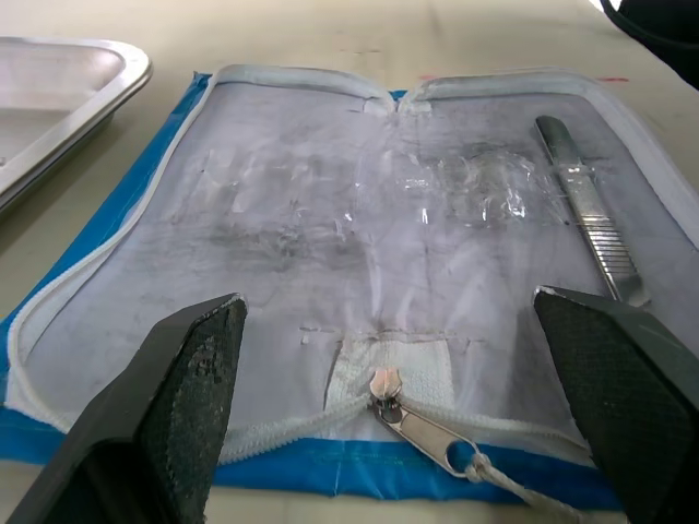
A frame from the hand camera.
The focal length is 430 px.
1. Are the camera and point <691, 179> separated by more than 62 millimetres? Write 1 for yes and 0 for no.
1
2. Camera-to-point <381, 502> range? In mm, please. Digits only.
76
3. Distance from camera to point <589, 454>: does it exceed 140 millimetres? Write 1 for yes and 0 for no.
0
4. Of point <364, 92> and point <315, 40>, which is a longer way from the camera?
point <315, 40>
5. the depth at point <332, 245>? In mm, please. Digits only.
119
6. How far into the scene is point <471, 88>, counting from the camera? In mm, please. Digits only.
184
